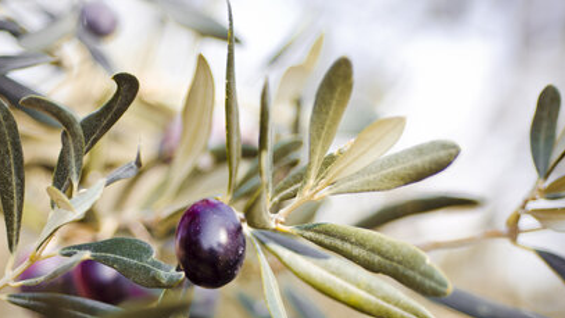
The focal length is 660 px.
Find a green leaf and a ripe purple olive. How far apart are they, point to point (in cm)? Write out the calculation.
Green leaf: pixel (347, 283), depth ≈ 14.7 cm
Ripe purple olive: pixel (210, 243), depth ≈ 15.3 cm
Offset in the image plane ≈ 3.2 cm
Depth offset = 15.3 − 14.7 = 0.6 cm
Distance = √(offset in the image plane² + depth offset²) = √(3.2² + 0.6²) = 3.3 cm
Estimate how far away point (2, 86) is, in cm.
19.2
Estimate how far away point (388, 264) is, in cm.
14.7
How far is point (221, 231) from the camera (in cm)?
15.4
